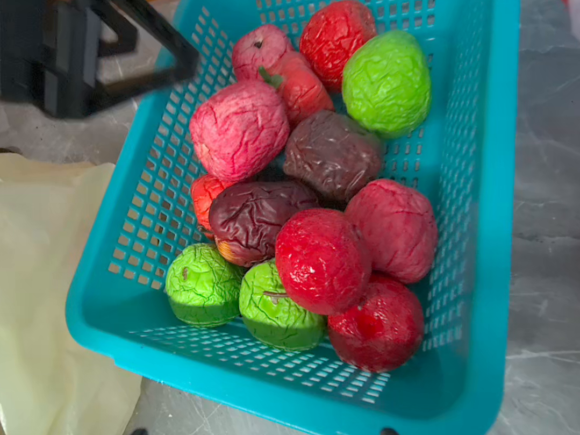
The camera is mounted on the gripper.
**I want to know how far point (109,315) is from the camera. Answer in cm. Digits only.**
24.9

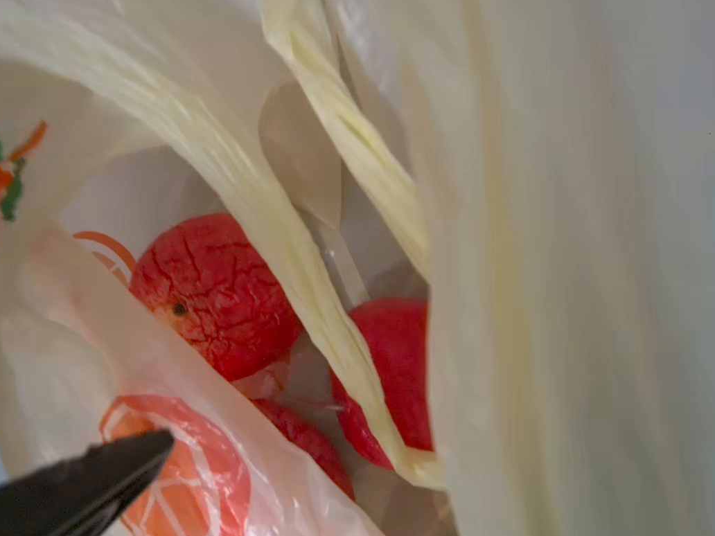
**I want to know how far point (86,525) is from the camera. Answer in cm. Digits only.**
6.6

